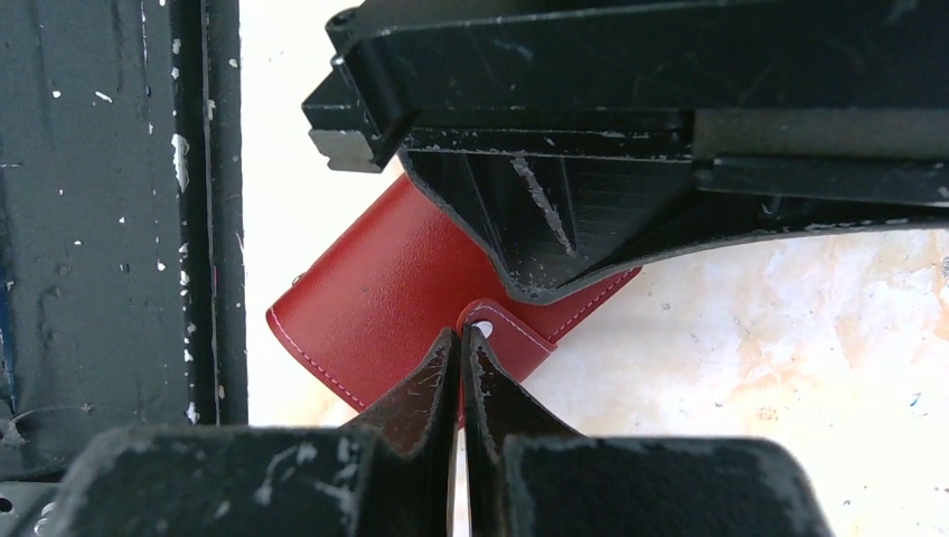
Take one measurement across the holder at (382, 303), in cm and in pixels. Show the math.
True size ≈ 7.6 cm
Edge pixels: (365, 210), (529, 374)
Size in pixels = √((529 − 365)² + (374 − 210)²) = 232 px
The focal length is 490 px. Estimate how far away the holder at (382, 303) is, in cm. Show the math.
Distance from the camera = focal length × true size ÷ size in pixels = 490 × 7.6 ÷ 232 = 16.1 cm
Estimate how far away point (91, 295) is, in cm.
16.8
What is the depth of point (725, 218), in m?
0.083
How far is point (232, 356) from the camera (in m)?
0.181
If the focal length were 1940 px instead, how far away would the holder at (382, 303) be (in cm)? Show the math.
Distance from the camera = focal length × true size ÷ size in pixels = 1940 × 7.6 ÷ 232 = 63.6 cm
